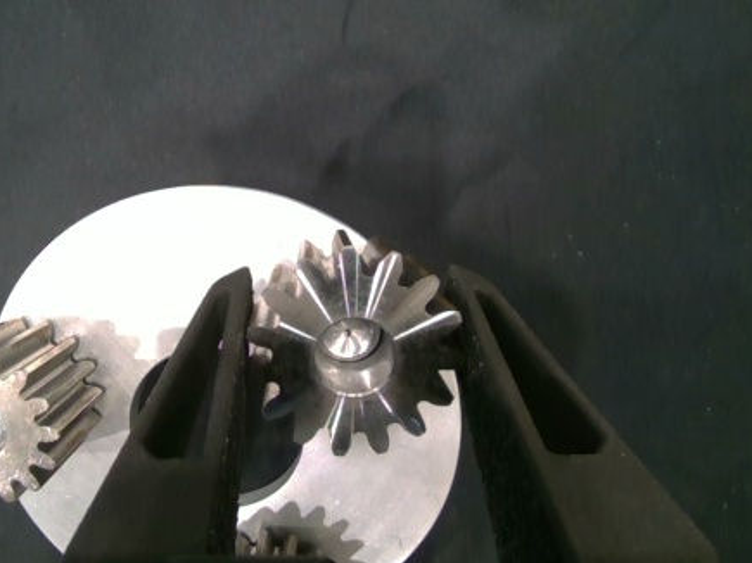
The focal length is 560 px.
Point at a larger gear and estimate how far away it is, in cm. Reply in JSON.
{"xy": [350, 334], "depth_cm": 10.1}
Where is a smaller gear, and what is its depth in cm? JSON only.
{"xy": [4, 417], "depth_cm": 13.2}
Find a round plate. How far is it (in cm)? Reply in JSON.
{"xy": [116, 282], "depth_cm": 14.8}
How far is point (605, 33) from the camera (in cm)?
13.2
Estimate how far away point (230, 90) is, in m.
0.144
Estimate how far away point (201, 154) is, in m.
0.149
